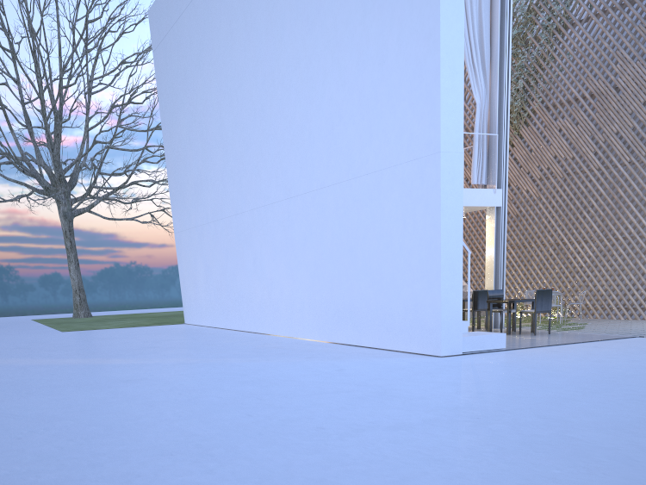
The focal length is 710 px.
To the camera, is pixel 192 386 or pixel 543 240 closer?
pixel 192 386

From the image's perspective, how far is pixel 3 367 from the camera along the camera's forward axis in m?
6.26

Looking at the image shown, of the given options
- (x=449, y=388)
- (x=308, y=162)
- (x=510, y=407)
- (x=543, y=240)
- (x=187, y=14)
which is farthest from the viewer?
(x=187, y=14)

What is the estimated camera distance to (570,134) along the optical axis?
9.47 meters

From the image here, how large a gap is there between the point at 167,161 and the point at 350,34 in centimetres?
623

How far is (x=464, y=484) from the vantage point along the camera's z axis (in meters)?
1.97

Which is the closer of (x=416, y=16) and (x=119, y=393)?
(x=119, y=393)

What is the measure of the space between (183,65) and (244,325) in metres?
3.56

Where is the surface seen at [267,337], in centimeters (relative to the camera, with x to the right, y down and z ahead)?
(-65, 102, 839)

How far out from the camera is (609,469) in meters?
2.06

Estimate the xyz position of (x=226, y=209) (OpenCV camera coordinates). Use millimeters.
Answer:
(-1216, -360, 9872)

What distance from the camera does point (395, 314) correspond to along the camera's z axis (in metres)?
6.02

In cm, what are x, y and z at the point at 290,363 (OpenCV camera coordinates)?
(-26, 86, 553)

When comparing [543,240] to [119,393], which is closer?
[119,393]

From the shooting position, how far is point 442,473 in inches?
83.0

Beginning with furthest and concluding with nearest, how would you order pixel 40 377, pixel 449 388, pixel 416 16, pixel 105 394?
pixel 416 16 > pixel 40 377 > pixel 105 394 > pixel 449 388

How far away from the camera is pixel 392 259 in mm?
6078

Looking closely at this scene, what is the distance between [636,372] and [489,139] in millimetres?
4334

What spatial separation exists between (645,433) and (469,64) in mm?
5978

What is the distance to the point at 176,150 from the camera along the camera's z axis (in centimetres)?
1180

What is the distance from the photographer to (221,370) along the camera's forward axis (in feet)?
17.1

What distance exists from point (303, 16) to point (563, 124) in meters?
3.72

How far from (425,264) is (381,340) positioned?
0.93 m
